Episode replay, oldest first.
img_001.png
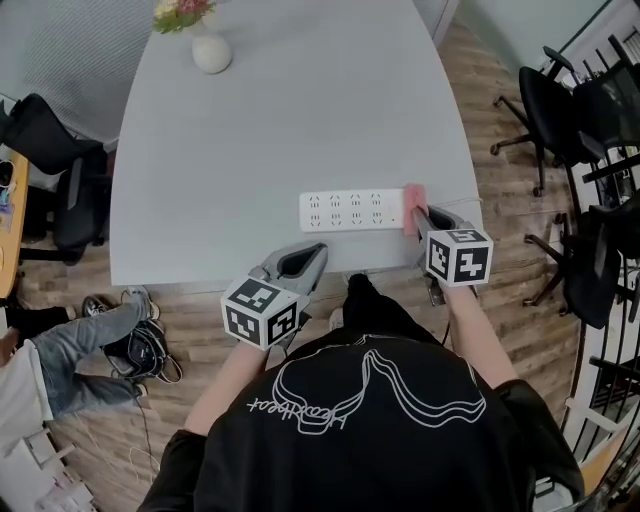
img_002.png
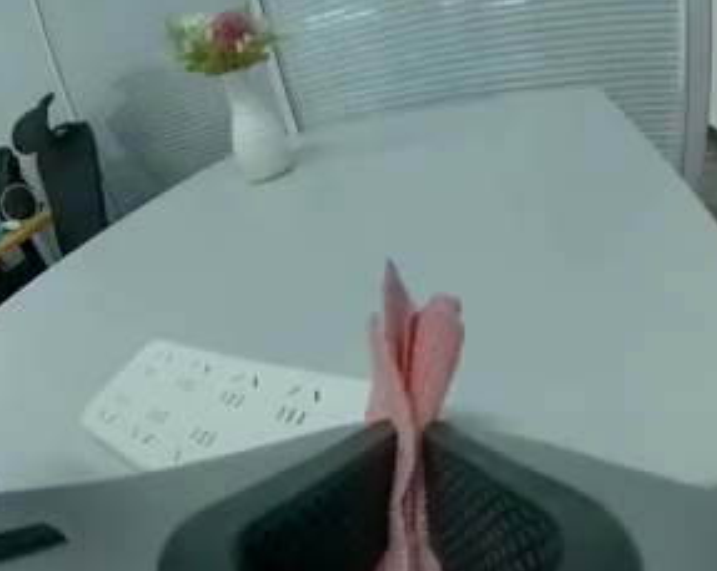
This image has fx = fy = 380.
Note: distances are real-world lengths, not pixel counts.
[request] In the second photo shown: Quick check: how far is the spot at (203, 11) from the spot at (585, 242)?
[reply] Best guess: 130.1 centimeters.
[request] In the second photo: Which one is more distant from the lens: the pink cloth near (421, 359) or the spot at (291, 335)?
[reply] The spot at (291, 335) is further away.
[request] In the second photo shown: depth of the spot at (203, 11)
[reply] That's 99.4 centimeters.
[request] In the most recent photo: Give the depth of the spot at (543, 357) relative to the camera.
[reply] I'd say 20.1 centimeters.
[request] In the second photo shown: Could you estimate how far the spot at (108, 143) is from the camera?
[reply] It's roughly 149.2 centimeters from the lens.
